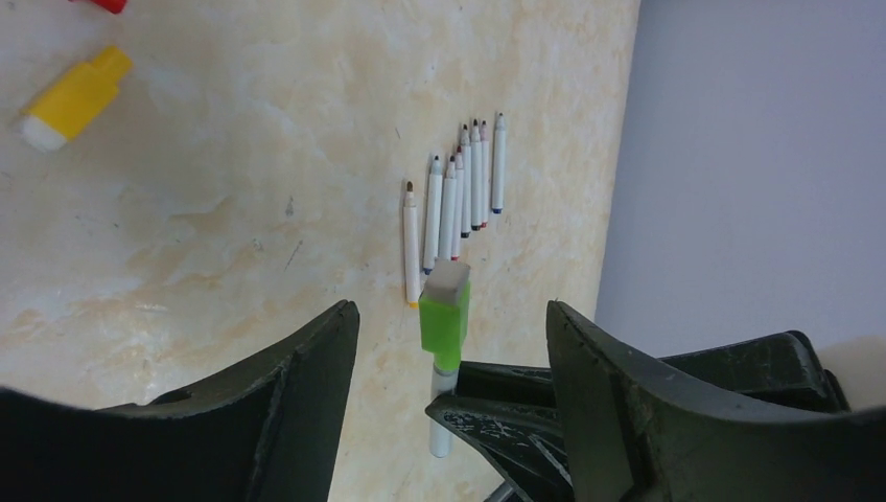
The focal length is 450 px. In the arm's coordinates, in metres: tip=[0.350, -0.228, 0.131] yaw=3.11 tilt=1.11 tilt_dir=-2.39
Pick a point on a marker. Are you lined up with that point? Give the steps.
Marker: pixel (411, 211)
Going straight down, the gripper lands at: (248, 265)
Gap right in the picture ~ 0.115 m
Gap up in the picture ~ 0.018 m
Picture right, in the arm's axes = (cos(yaw), sin(yaw)) = (cos(3.11), sin(3.11)) = (-1.000, 0.032)
Picture up, in the arm's axes = (-sin(yaw), cos(yaw)) = (-0.032, -1.000)
Move = gap right * picture right + gap up * picture up = 0.115 * (-1.000, 0.032) + 0.018 * (-0.032, -1.000) = (-0.116, -0.014) m
Target = tip + move = (0.350, -0.228) + (-0.116, -0.014) = (0.234, -0.242) m
Length of the move = sqrt((-0.116)**2 + (-0.014)**2) = 0.117 m
Lined up (within 0.02 m)? 0.117 >= 0.02, so no
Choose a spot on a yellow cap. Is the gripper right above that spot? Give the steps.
Yellow cap: pixel (72, 104)
Going straight down, the gripper lands at: (248, 265)
Gap right in the picture ~ -0.064 m
Gap up in the picture ~ 0.067 m
Picture right, in the arm's axes = (cos(yaw), sin(yaw)) = (cos(3.11), sin(3.11)) = (-1.000, 0.032)
Picture up, in the arm's axes = (-sin(yaw), cos(yaw)) = (-0.032, -1.000)
Move = gap right * picture right + gap up * picture up = -0.064 * (-1.000, 0.032) + 0.067 * (-0.032, -1.000) = (0.062, -0.069) m
Target = tip + move = (0.350, -0.228) + (0.062, -0.069) = (0.412, -0.297) m
Length of the move = sqrt(0.062**2 + (-0.069)**2) = 0.093 m
Lined up (within 0.02 m)? 0.093 >= 0.02, so no
